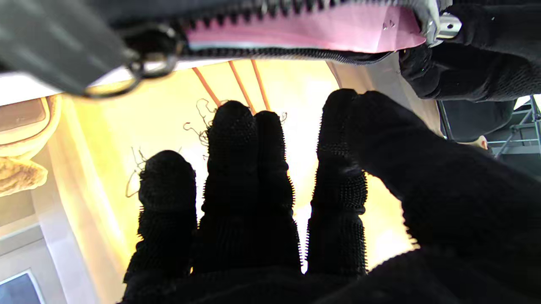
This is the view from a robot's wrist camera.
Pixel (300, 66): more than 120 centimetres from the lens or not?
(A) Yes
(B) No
B
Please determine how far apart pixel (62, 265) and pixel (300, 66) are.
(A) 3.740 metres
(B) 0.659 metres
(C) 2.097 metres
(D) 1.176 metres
B
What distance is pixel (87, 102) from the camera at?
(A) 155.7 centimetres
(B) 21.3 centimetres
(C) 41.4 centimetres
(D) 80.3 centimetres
C
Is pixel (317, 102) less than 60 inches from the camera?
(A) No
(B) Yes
B
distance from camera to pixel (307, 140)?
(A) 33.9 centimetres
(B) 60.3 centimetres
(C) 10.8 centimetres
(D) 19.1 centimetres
B
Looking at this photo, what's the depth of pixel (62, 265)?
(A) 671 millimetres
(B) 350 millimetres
B
